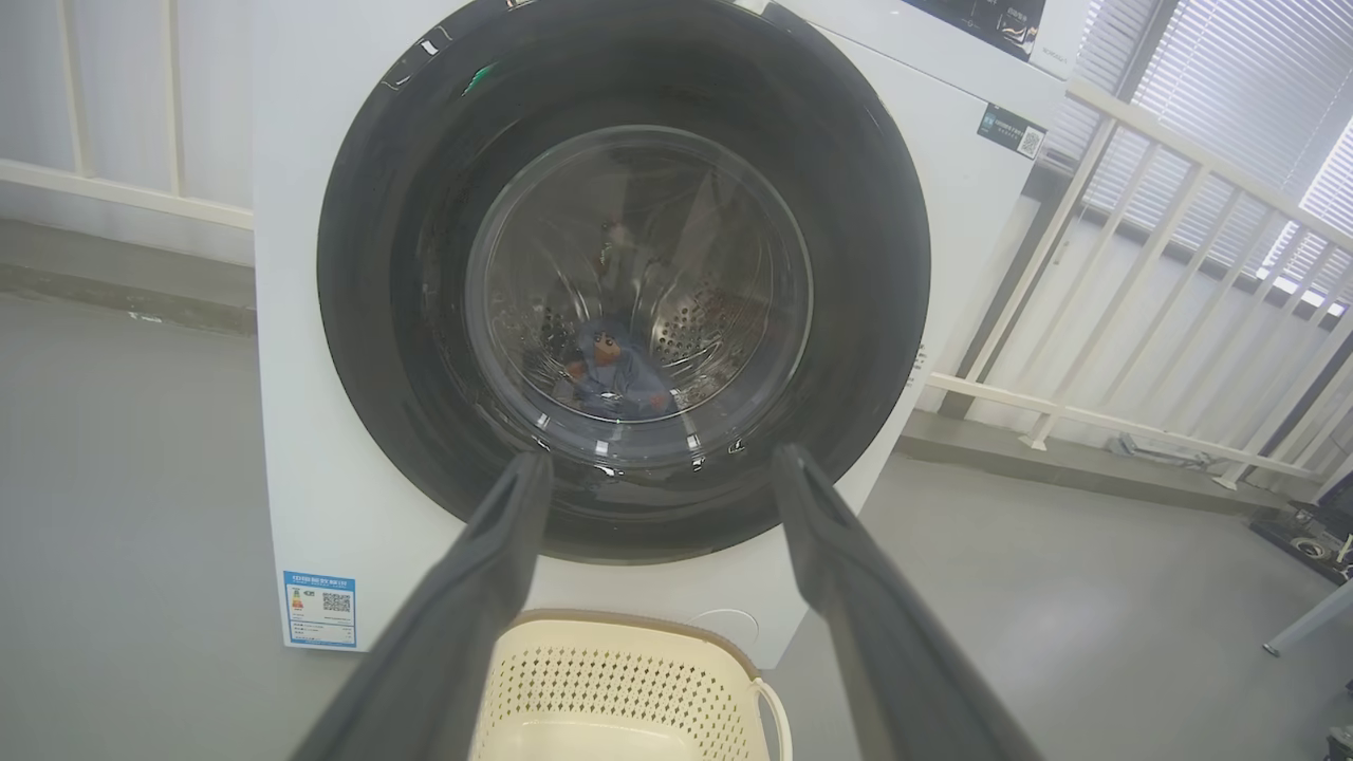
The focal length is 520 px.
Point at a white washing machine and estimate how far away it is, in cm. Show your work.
Position in the image: (631, 212)
Edge pixels: (260, 333), (947, 333)
Apparent size = 947 - 260 = 687 px
True size ≈ 59.8 cm
Depth = focal length * true size / apparent size = 520 * 59.8 / 687 = 45.3 cm
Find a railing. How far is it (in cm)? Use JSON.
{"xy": [1242, 323], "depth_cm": 146.2}
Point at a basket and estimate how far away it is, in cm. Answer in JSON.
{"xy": [608, 688], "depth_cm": 59.1}
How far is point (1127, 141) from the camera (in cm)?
122.0
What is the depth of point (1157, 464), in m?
1.667
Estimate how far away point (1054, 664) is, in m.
0.909
